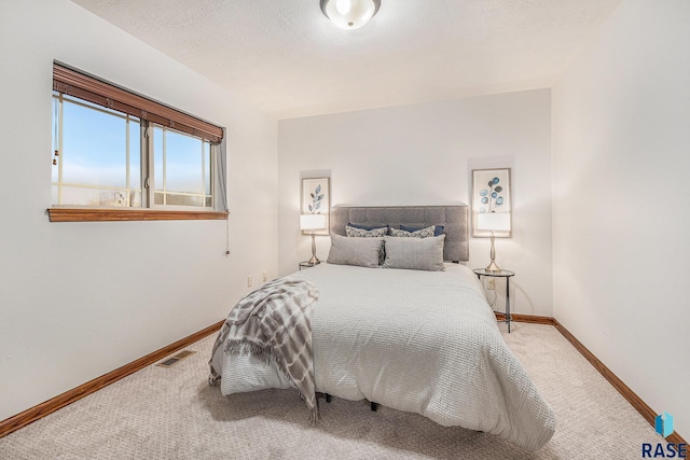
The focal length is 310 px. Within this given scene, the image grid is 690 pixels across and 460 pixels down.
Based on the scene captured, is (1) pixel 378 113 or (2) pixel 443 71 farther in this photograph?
(1) pixel 378 113

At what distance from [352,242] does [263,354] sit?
5.25 ft

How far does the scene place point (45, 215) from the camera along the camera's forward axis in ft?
5.92

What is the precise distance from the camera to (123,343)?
2.23 meters

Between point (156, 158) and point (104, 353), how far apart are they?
5.20 feet

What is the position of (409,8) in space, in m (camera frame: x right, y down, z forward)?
(0.41, -1.43, 1.97)

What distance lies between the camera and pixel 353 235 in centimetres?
349

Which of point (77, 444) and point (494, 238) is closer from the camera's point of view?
point (77, 444)

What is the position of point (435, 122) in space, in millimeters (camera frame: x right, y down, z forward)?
(1044, -1251, 3539)

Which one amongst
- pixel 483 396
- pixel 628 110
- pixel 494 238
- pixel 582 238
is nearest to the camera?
pixel 483 396

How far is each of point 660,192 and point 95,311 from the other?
348cm

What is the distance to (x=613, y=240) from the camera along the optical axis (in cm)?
208

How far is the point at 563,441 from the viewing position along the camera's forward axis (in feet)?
5.08

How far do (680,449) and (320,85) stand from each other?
3574 mm

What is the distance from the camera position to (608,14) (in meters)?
2.06

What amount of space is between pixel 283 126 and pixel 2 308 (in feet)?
10.8

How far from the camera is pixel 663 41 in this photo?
1583 millimetres

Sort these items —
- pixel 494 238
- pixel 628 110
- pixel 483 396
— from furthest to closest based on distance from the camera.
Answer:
pixel 494 238 → pixel 628 110 → pixel 483 396

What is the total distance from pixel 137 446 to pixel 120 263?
4.07 feet

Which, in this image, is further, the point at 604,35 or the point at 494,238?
the point at 494,238

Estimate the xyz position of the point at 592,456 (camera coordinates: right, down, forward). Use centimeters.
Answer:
(117, 107, 144)

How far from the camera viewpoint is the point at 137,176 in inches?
100.0

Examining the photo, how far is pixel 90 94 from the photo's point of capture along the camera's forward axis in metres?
2.08
